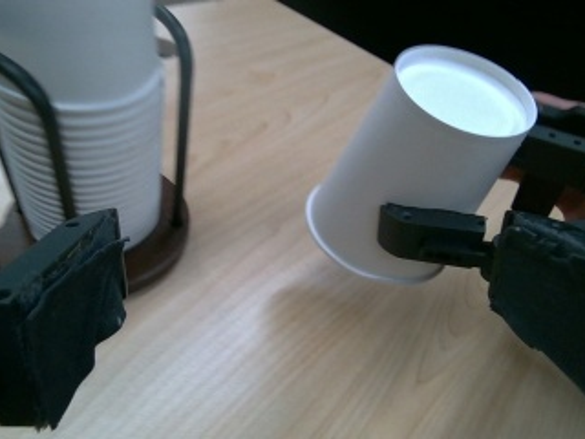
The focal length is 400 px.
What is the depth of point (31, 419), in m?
0.063
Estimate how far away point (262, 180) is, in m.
0.315
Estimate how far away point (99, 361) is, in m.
0.199
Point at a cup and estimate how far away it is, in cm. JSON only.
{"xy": [448, 121], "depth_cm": 14.3}
